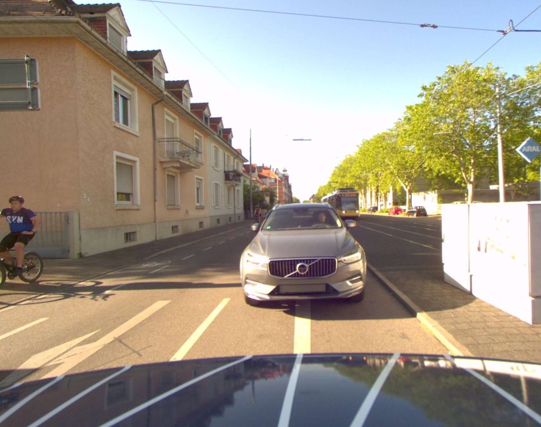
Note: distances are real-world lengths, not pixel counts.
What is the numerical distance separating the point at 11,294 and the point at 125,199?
7.21m

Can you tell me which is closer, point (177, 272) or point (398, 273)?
point (398, 273)

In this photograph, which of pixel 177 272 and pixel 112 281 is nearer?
pixel 112 281

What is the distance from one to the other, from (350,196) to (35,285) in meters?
27.1

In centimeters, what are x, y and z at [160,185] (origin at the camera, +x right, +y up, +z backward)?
(-548, 144, -1523)

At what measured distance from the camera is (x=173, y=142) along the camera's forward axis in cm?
1724

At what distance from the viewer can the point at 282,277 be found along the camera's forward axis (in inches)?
147

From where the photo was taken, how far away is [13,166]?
1016cm

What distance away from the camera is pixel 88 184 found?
10482mm

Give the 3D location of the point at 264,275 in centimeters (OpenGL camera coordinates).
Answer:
(-6, -84, -391)

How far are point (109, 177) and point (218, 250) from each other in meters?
4.92

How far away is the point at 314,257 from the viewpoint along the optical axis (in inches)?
156

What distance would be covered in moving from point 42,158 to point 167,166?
5812 millimetres

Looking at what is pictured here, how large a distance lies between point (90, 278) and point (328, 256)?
22.5ft

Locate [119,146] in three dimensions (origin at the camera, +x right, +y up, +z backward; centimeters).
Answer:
(-593, 269, -1217)

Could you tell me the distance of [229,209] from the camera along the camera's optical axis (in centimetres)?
2872

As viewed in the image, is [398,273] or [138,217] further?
[138,217]

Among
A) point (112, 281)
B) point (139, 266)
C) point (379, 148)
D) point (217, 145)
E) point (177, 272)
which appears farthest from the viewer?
point (379, 148)

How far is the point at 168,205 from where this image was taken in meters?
16.5

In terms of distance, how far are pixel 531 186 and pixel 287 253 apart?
47.7 m

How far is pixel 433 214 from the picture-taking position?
129ft

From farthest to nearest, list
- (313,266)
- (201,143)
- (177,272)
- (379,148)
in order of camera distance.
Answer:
(379,148)
(201,143)
(177,272)
(313,266)

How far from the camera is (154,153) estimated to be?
14498 mm
